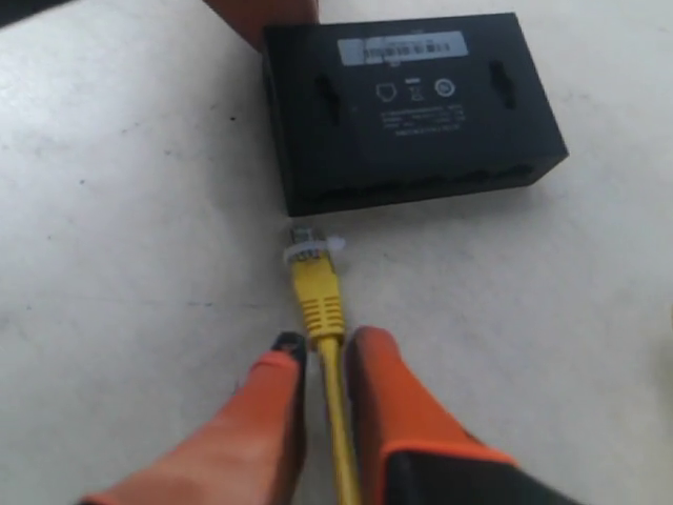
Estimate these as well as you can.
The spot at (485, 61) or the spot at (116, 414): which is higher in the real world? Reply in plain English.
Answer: It's the spot at (485, 61).
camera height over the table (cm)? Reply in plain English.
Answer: It's 14.6 cm up.
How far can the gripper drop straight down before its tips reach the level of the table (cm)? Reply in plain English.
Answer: The drop is 2.4 cm.
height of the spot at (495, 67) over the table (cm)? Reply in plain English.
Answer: Its height is 2.3 cm.
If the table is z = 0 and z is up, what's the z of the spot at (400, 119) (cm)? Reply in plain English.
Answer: It's 2.3 cm up.
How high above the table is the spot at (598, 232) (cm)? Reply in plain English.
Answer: It's 0.0 cm up.
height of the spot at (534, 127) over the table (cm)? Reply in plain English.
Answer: Its height is 2.3 cm.
